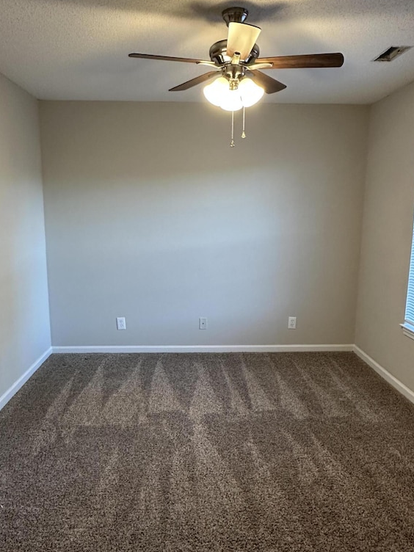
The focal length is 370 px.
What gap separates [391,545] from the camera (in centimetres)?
167

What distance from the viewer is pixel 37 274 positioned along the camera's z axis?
341 centimetres

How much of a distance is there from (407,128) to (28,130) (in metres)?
3.16

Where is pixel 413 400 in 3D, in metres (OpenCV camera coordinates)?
(1.60, 0.96, 2.88)

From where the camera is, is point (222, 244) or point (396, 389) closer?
point (396, 389)

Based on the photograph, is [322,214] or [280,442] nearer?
[280,442]

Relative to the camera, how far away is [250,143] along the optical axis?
3.56m

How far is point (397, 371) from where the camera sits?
312cm

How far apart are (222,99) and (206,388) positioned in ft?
7.19

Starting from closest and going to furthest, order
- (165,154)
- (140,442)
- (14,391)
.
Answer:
1. (140,442)
2. (14,391)
3. (165,154)

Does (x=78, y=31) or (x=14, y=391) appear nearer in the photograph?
(x=78, y=31)

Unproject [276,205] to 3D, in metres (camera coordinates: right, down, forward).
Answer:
(0.68, -0.69, 3.66)

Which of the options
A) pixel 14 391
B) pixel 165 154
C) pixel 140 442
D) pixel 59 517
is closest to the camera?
pixel 59 517

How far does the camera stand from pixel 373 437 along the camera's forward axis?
2.45 m

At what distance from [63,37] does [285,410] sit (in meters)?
2.84

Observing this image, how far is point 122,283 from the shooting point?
3.71m

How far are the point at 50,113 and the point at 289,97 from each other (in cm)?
220

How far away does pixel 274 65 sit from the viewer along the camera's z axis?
6.18ft

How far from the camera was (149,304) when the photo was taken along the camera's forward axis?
12.3 ft

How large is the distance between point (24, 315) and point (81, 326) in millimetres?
690

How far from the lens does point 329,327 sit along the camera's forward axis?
12.8ft

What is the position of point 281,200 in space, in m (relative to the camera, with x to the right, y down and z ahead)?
(0.73, -0.74, 3.66)

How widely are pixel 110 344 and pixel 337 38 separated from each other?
3181 mm
